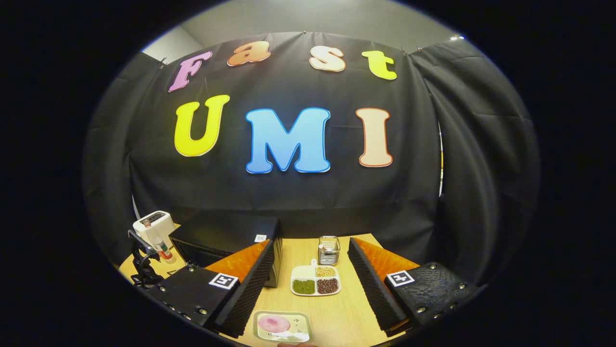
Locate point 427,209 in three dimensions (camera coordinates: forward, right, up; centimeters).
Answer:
(63.2, 63.5, -20.1)

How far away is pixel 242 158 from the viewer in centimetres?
56.9

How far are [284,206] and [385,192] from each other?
44.8cm

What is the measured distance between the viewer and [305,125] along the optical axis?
566 mm

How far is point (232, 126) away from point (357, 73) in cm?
63.1

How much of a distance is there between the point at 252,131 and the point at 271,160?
0.495 ft

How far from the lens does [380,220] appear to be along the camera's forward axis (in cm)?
65.2

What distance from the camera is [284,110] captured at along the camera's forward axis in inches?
21.71

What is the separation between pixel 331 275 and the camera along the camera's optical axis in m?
0.397

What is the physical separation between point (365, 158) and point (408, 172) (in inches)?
9.51

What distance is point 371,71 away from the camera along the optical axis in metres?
0.547

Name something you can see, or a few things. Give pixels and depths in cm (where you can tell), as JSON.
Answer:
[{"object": "food dish", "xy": [283, 326]}, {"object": "oven", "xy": [226, 236], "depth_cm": 36.0}]

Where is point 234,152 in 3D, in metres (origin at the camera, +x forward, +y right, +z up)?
(0.561, -0.300, 0.110)

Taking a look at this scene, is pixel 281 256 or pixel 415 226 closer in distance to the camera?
pixel 281 256

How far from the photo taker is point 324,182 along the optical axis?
60.9 centimetres

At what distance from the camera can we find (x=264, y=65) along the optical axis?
20.04 inches

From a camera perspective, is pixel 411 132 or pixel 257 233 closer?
pixel 257 233
